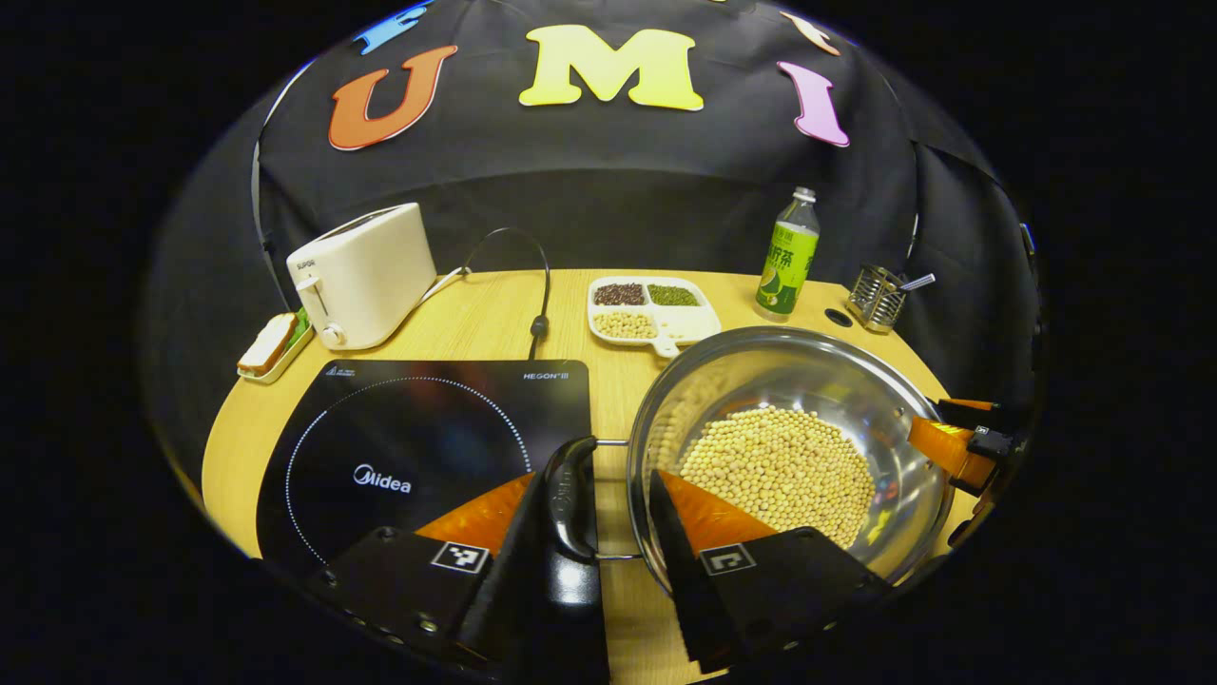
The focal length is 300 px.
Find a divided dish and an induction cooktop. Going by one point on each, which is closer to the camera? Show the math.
Divided dish: at (651, 309), depth: about 35.2 cm
Induction cooktop: at (418, 448), depth: about 16.1 cm
Depths: 16.1 < 35.2
Answer: induction cooktop
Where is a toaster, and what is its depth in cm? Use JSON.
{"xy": [361, 276], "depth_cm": 25.5}
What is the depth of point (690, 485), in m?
0.121
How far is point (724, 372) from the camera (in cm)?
21.3
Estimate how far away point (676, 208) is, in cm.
51.2
